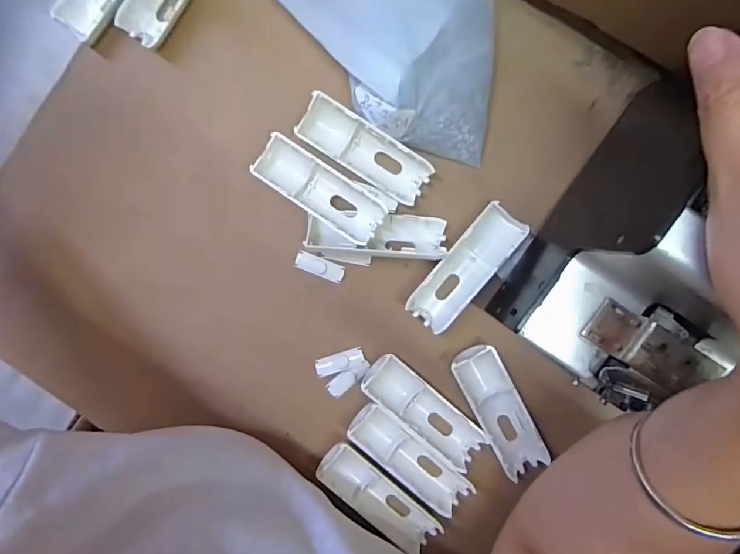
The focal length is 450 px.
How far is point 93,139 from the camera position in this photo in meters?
0.335

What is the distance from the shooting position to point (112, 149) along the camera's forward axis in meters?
0.339

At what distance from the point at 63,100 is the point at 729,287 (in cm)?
40.8

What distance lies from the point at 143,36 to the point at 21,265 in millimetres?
189

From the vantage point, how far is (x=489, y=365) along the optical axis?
32.5 cm

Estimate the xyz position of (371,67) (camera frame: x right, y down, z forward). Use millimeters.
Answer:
(1, -127, 274)

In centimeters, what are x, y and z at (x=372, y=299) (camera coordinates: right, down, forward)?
(0.2, 1.6, 32.8)

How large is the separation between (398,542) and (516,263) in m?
0.219

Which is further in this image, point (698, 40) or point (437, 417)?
point (437, 417)

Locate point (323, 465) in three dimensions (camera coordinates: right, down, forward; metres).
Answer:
(-0.033, 0.135, 0.324)

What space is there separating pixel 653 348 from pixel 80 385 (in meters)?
0.379

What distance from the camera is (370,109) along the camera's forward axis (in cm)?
29.7

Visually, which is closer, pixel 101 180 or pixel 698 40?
pixel 698 40

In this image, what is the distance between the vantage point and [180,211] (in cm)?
35.3

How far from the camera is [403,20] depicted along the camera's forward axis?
0.911 ft

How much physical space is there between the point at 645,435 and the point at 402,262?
0.176 m

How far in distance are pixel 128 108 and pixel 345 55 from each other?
17.4 cm

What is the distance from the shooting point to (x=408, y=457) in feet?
1.084

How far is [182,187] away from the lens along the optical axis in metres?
0.351

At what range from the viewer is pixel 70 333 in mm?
343

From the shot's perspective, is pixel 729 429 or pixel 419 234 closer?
pixel 729 429
